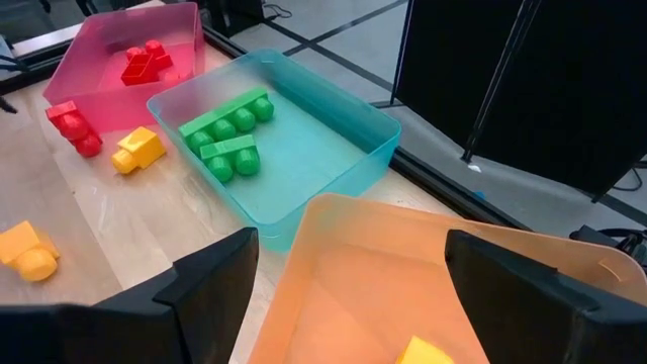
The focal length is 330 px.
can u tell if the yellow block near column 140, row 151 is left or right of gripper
left
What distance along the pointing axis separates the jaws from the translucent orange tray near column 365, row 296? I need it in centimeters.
14.5 centimeters
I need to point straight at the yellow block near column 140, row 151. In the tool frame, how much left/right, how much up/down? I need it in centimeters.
left: 23.6 centimeters, down: 4.6 centimeters
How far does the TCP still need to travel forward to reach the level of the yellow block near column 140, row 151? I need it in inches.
11.3 inches
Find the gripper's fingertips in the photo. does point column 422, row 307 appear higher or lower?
lower
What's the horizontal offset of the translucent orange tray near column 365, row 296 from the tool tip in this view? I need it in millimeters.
right: 25 millimeters
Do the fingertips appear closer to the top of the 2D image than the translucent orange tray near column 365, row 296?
yes
